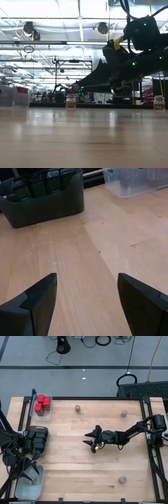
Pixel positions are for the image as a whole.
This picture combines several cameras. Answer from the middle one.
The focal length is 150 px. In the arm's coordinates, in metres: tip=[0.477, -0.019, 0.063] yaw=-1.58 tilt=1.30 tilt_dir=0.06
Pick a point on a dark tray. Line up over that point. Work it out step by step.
Dark tray: pixel (45, 207)
Spot straight below the gripper: (100, 323)
Gap right in the picture ≈ -0.078 m
Gap up in the picture ≈ 0.238 m
Picture right, in the arm's axes = (cos(yaw), sin(yaw)) = (cos(-1.58), sin(-1.58)) = (-0.009, -1.000)
Picture up, in the arm's axes = (-sin(yaw), cos(yaw)) = (1.000, -0.009)
Move = gap right × picture right + gap up × picture up = -0.078 × (-0.009, -1.000) + 0.238 × (1.000, -0.009) = (0.239, 0.076) m
New position = tip + move = (0.477, -0.019) + (0.239, 0.076) = (0.716, 0.057) m
Length of the move = √(0.239² + 0.076²) = 0.251 m
Lined up already (within 0.02 m)? 0.251 ≥ 0.02, so no
